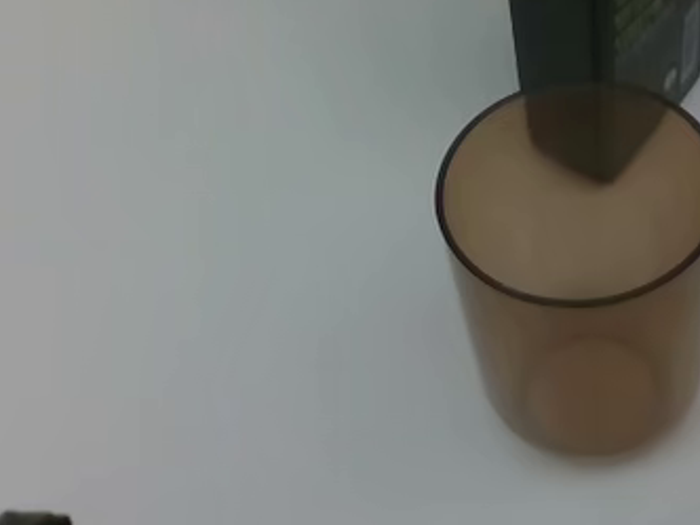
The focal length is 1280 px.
Which lies at the greater depth: the point at x=121, y=310 or the cup at pixel x=580, y=270?
a. the cup at pixel x=580, y=270
b. the point at x=121, y=310
b
what is distance of the point at x=317, y=47 to the camera
a. 82 centimeters
b. 50 centimeters
b
Depth-wise, which is further back, the point at x=542, y=266 or the point at x=370, y=245?
a. the point at x=370, y=245
b. the point at x=542, y=266
a
The point at x=650, y=51 vs the point at x=496, y=306: how much deeper into the scene is the first?
a. 4 centimeters
b. 8 centimeters
c. 1 centimeter
d. 2 centimeters
b
